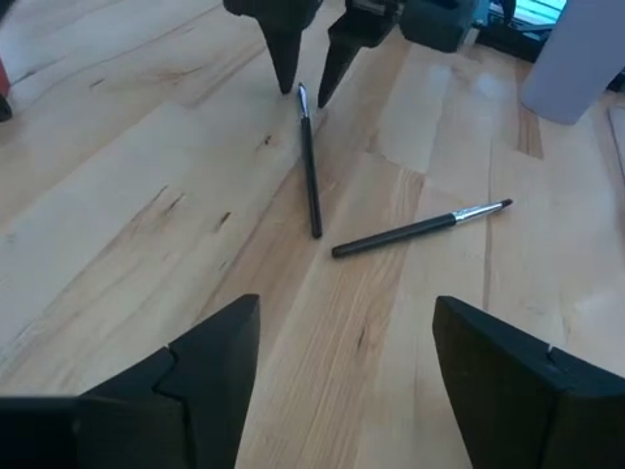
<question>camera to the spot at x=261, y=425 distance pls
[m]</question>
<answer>0.152 metres.</answer>
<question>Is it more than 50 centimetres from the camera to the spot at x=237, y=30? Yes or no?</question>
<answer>No.</answer>
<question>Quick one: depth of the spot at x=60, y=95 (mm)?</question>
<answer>255 millimetres.</answer>
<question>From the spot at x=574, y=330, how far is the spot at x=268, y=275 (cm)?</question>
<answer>15.9 centimetres.</answer>
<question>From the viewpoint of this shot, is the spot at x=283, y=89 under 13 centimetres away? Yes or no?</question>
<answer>No.</answer>
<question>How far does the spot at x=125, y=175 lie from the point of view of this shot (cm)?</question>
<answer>22.1 centimetres.</answer>
